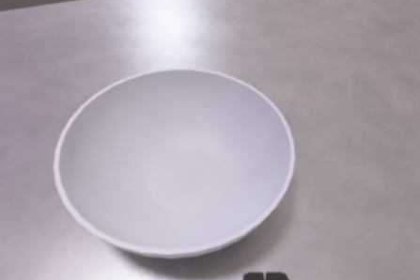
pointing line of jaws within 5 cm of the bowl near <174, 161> no
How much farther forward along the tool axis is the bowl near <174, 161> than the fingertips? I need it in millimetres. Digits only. 187
